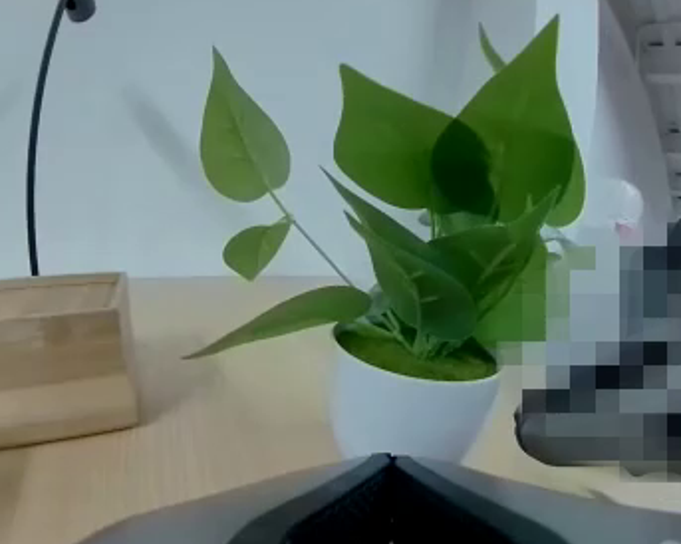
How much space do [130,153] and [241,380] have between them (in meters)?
0.510

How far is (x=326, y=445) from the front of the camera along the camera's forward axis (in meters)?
0.171

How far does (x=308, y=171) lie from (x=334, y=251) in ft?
0.641

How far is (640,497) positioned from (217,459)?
0.273 metres

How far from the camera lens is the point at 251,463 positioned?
15.2cm

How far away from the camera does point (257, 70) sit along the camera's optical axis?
57.8 centimetres

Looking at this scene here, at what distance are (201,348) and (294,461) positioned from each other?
7.30 inches

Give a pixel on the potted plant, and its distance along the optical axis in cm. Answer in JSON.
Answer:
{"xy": [415, 408], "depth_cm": 11.6}

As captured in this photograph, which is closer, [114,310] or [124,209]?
[114,310]

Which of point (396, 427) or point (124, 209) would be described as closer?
point (396, 427)

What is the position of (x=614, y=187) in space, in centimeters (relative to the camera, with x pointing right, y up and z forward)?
(119.9, 43.0, 101.5)

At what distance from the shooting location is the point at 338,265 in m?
0.752

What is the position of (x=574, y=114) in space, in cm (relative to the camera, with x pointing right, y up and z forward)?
(75.2, 56.3, 78.3)

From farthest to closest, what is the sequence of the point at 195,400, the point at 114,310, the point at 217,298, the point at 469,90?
1. the point at 469,90
2. the point at 217,298
3. the point at 195,400
4. the point at 114,310

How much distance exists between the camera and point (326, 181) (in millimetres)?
698

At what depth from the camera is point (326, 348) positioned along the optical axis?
0.324 metres

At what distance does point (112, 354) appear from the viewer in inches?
6.10

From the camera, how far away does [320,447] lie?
0.169m
